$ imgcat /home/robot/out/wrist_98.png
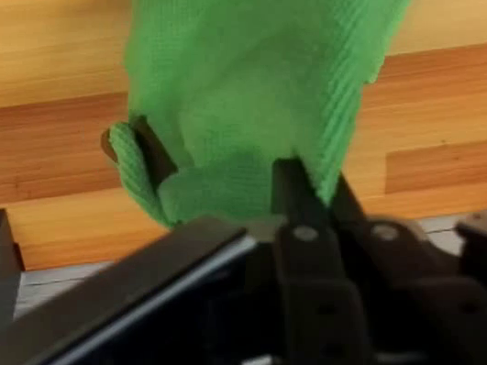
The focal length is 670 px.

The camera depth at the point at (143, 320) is 4.0 inches.
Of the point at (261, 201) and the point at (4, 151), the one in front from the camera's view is the point at (261, 201).
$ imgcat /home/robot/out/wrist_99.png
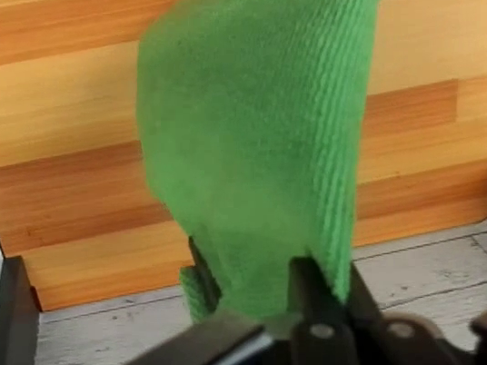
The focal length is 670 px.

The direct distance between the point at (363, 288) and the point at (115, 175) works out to 11.4 inches.
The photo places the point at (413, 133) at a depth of 17.5 inches.
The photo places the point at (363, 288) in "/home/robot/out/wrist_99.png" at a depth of 6.0 inches.
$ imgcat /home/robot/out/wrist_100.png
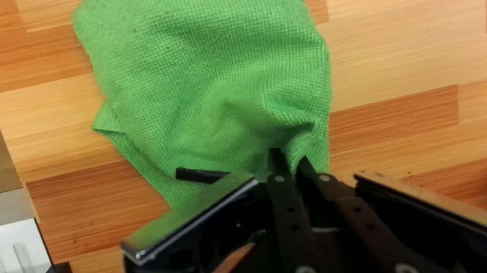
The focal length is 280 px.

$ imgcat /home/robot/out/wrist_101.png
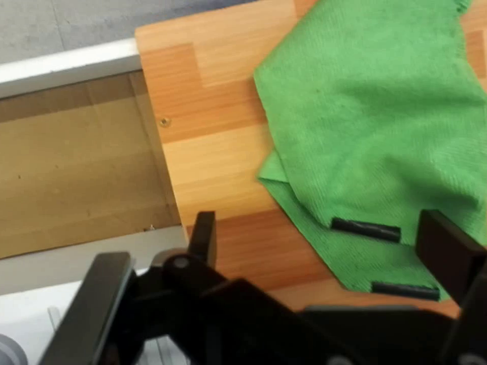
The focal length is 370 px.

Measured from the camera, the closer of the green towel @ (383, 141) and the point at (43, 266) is the green towel @ (383, 141).
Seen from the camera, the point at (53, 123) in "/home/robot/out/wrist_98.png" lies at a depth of 14.2 inches.
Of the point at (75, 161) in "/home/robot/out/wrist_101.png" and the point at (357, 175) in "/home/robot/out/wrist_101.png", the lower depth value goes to the point at (357, 175) in "/home/robot/out/wrist_101.png".
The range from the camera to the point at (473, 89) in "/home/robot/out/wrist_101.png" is 8.6 inches.
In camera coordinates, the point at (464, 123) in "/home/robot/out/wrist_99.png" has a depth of 17.7 inches.
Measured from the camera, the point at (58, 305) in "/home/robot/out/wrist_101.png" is 11.2 inches away.
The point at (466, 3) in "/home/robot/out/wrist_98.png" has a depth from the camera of 14.0 inches.
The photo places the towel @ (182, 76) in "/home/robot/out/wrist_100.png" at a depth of 6.7 inches.
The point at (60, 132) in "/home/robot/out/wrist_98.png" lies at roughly 14.3 inches from the camera.
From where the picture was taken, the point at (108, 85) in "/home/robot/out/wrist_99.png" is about 15.6 inches away.
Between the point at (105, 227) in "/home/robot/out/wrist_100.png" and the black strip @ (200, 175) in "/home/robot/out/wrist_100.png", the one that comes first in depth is the black strip @ (200, 175) in "/home/robot/out/wrist_100.png".
